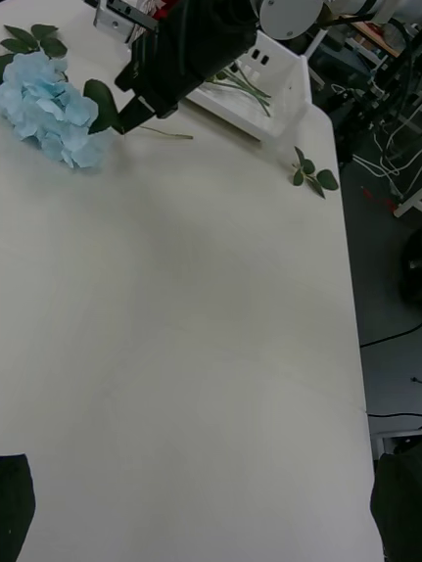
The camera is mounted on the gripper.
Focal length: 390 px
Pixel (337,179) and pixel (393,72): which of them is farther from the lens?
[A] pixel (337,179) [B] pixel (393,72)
[B]
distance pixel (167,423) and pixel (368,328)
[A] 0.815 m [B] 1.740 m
[B]
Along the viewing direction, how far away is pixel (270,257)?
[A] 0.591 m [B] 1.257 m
[A]
